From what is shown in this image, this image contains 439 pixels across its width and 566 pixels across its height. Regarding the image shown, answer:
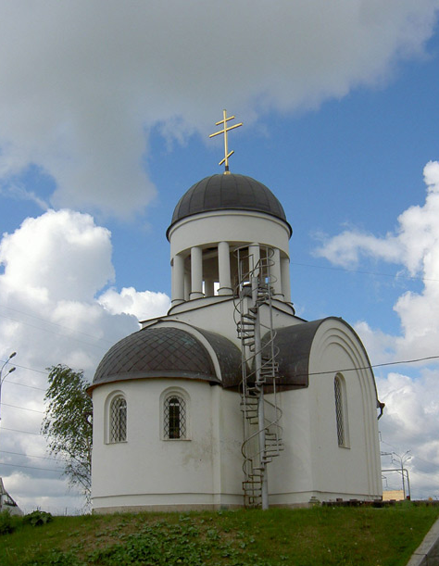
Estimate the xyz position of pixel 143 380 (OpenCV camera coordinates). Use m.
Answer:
(-1.83, 2.33, 17.43)

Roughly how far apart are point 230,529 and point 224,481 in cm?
333

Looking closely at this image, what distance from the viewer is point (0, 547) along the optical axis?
14.2 m

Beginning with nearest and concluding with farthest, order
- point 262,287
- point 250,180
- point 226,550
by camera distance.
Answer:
point 226,550, point 262,287, point 250,180

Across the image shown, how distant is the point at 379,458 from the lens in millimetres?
21073

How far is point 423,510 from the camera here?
46.7ft

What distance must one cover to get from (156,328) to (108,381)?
2.27 m

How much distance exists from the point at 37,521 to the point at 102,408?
11.0 ft

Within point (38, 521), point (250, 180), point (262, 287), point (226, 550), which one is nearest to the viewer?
point (226, 550)

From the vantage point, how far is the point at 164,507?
54.9ft

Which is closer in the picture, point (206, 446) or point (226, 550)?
point (226, 550)

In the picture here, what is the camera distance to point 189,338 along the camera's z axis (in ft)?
60.8

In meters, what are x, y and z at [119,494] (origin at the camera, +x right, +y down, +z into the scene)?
(-2.33, 4.95, 17.03)

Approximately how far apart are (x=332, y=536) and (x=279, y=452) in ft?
14.7

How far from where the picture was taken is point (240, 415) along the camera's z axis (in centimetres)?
1825

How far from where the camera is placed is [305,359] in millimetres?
18173

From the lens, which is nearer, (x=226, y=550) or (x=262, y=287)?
(x=226, y=550)

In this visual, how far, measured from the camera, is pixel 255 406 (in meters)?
18.3

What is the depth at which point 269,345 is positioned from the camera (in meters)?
19.2

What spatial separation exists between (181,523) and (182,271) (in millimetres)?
9822

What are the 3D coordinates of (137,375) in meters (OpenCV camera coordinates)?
(-1.95, 2.21, 17.34)

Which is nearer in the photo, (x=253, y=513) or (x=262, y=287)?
(x=253, y=513)

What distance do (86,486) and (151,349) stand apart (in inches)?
567
